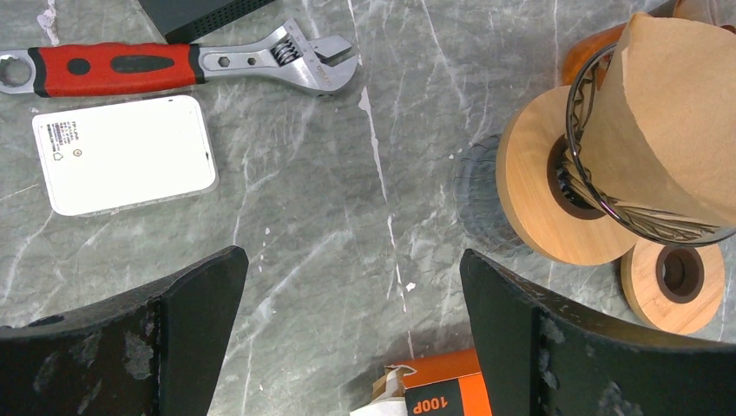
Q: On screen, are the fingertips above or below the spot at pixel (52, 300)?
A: The fingertips appear above the spot at pixel (52, 300) in the shot.
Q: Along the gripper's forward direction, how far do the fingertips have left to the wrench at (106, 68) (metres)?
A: 0.160 m forward.
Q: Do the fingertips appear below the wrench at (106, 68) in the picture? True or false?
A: True.
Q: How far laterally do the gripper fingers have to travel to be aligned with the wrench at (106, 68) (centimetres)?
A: That's 18.0 cm left.
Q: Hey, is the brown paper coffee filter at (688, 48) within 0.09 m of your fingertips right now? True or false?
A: False
